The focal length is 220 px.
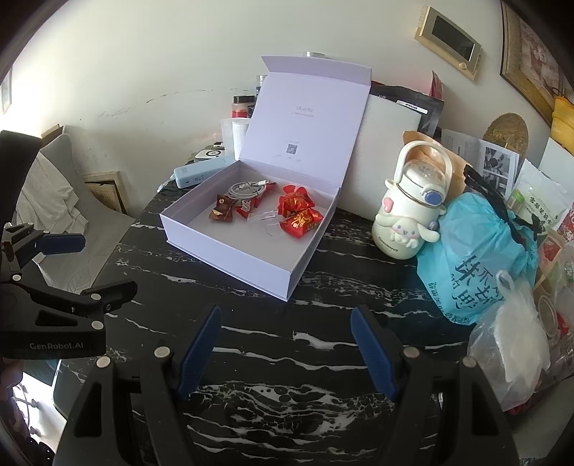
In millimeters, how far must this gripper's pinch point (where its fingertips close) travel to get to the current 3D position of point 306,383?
141

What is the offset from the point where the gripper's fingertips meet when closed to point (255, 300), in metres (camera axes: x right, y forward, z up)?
(-0.040, 0.152, -0.032)

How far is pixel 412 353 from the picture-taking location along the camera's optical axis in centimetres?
6.9

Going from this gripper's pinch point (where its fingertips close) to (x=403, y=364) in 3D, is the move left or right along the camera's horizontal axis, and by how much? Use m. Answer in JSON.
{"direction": "right", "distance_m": 0.044}

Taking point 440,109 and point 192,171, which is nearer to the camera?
point 440,109

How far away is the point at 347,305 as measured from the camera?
28.6cm

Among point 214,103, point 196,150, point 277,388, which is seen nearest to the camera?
point 277,388

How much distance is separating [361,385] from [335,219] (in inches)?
11.73

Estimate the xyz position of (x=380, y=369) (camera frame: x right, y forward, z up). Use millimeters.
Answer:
(38, 72, -48)

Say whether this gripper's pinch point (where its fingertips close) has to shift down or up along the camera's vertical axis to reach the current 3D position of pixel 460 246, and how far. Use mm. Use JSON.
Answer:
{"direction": "up", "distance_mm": 38}

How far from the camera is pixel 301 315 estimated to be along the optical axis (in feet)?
0.890

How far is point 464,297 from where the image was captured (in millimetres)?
219

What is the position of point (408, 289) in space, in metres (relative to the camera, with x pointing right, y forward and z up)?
(0.197, 0.310, -0.066)

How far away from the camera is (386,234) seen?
1.056 feet

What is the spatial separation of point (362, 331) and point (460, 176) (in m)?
0.341

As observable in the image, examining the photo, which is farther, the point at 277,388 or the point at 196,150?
the point at 196,150

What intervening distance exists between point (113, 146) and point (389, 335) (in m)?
1.035

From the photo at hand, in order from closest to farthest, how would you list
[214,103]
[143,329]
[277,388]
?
1. [277,388]
2. [143,329]
3. [214,103]

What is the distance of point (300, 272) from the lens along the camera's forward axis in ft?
1.003

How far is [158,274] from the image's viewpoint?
291 mm

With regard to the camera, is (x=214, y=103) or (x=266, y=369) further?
(x=214, y=103)

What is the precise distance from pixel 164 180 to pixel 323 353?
823 millimetres

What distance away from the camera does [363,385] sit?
20.9cm

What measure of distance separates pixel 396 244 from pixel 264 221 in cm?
22.7

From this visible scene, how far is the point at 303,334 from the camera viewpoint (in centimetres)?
25.2

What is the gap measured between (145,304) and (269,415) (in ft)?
0.704

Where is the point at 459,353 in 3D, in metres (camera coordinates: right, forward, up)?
(0.264, 0.228, -0.160)
